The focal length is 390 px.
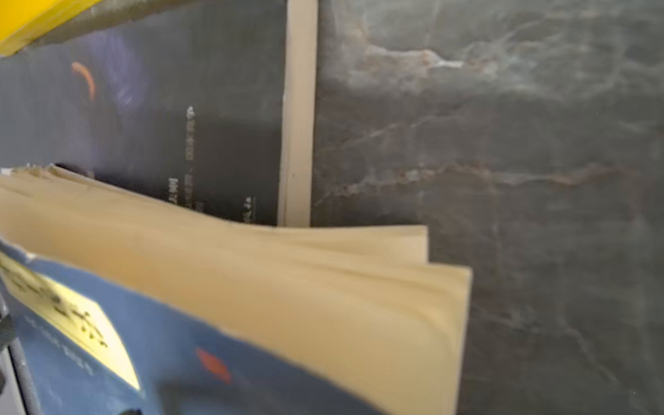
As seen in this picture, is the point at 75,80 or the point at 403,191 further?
the point at 75,80

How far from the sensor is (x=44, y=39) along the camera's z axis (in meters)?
0.19

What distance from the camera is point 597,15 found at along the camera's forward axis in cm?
8.0

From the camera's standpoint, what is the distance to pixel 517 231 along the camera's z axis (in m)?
0.09

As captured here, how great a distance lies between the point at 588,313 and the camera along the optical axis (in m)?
0.08

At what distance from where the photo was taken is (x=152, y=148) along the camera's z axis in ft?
0.41

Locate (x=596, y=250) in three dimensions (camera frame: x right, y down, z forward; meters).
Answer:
(0.050, 0.008, 0.082)

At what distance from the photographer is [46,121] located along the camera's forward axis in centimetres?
15.4

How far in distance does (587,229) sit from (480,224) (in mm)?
19

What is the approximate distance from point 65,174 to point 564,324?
0.578 feet

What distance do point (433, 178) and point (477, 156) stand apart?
0.034ft

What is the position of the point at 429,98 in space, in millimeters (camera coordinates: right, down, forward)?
(22, -24, 95)

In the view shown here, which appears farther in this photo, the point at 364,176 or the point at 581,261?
the point at 364,176

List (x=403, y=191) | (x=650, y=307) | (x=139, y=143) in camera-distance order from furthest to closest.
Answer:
(x=139, y=143)
(x=403, y=191)
(x=650, y=307)

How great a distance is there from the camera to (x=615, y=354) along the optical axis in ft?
0.27

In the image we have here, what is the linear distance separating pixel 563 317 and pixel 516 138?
1.39 inches

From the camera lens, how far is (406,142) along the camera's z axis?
0.323 ft

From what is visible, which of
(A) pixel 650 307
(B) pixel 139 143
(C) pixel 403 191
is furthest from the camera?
(B) pixel 139 143

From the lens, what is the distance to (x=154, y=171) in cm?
12.4

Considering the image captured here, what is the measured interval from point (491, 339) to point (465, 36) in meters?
0.06

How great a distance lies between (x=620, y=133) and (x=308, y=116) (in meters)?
0.07

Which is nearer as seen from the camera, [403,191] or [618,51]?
[618,51]

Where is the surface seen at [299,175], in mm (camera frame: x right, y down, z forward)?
(-9, -8, 106)
